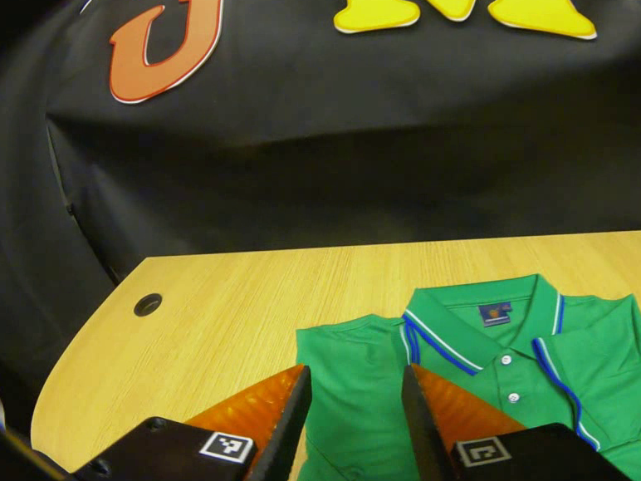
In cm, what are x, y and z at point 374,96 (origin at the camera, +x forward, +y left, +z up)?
(27.9, -5.9, 20.3)

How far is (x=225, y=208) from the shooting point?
0.425 meters

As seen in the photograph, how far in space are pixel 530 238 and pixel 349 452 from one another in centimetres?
37.3

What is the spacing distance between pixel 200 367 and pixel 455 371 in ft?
0.767

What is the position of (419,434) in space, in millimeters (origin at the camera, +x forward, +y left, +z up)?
(76, -39, -91)

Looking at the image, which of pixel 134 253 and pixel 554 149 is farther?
pixel 134 253

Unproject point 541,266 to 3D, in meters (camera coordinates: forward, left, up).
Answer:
(0.233, -0.260, -0.028)

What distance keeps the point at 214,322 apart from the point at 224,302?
3.6 cm

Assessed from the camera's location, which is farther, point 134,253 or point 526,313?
point 134,253

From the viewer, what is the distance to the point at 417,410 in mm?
89

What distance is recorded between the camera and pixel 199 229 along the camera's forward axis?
461 mm

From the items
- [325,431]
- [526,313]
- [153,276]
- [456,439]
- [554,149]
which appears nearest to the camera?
[456,439]

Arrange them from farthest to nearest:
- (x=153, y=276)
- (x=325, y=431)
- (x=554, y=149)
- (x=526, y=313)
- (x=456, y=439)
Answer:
1. (x=153, y=276)
2. (x=554, y=149)
3. (x=526, y=313)
4. (x=325, y=431)
5. (x=456, y=439)

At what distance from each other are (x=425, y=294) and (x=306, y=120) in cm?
27.8

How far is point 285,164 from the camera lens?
0.357 m

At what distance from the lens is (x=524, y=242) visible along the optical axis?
28.6 cm

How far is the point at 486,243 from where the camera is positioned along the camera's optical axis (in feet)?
0.992

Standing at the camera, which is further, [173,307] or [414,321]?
[173,307]

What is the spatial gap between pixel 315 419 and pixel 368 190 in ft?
1.008

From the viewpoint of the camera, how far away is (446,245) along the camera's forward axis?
319 millimetres

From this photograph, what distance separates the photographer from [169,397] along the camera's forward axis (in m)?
0.186

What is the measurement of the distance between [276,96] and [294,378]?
35.6 centimetres

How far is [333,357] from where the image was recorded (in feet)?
0.643
